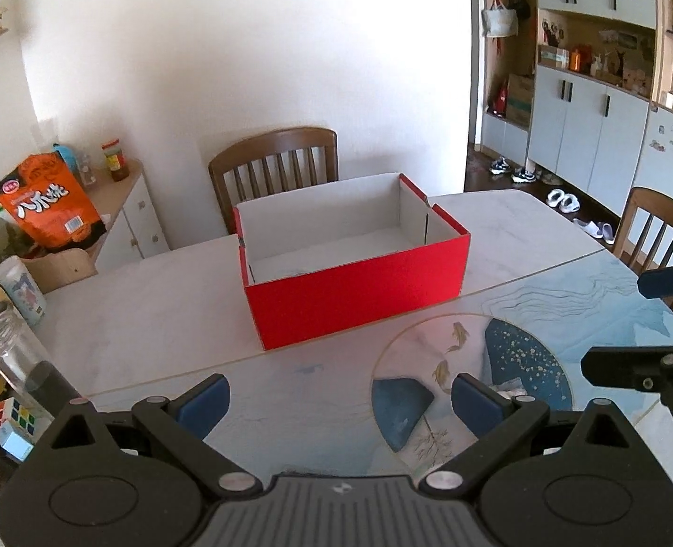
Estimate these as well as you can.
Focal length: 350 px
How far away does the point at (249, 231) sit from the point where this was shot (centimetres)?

About 55 centimetres.

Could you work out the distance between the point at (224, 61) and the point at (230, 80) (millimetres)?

It comes to 74 millimetres.

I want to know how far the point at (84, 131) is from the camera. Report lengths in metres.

I'd say 0.91 metres.

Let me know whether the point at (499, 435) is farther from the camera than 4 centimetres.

yes

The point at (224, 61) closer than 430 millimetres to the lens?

no

